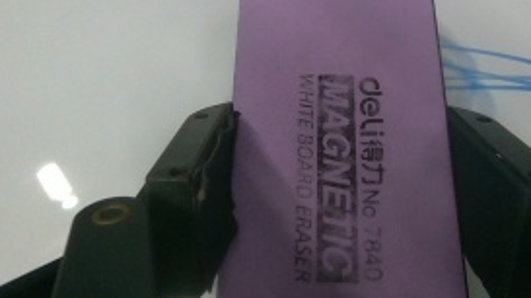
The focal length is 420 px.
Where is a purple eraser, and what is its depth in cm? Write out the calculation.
Location: (343, 273)
Opposite edges: (236, 158), (448, 158)
Apparent span = 448 - 236 = 212 px
Physical span: about 4.3 cm
Distance from the camera = focal length * physical span / apparent span = 420 * 4.3 / 212 = 8.5 cm
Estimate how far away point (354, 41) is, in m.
0.093
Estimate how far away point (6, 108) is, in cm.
13.9
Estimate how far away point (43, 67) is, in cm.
14.4
